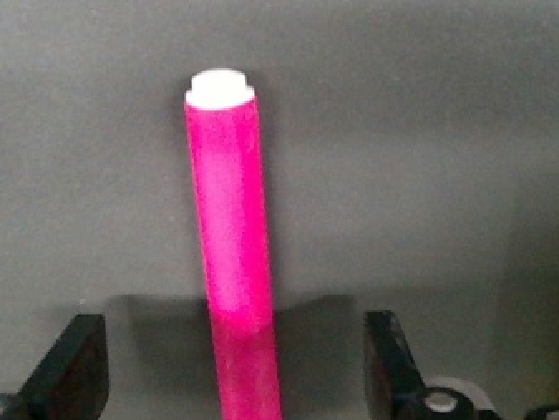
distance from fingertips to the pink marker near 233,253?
Approximately 34 millimetres.
